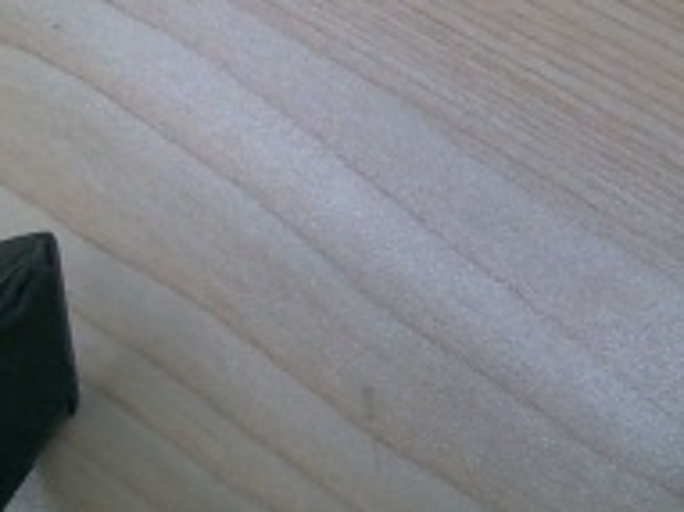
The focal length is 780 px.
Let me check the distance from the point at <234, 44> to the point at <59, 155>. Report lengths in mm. The distance is about 31 mm.
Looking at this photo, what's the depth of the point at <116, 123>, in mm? It's about 116 mm away.
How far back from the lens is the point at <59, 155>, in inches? Close to 4.5 in.
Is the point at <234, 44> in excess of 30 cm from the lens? no
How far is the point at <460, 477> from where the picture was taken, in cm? 9.4 cm or so.
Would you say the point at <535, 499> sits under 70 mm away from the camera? no
